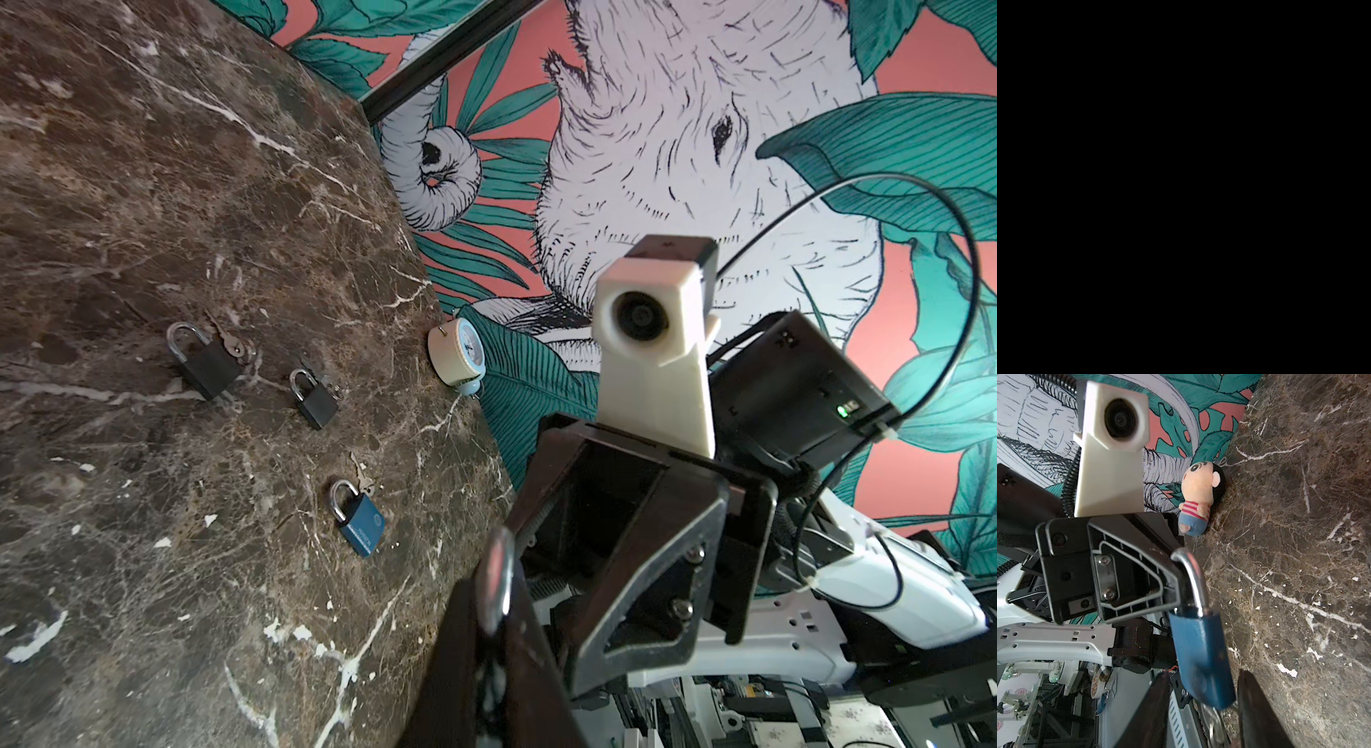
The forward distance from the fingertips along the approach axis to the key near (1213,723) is 146 millimetres.
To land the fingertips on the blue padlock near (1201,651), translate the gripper 1 millimetre right, 13 millimetres up and 4 millimetres forward.
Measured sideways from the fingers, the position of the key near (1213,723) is 21 millimetres right.
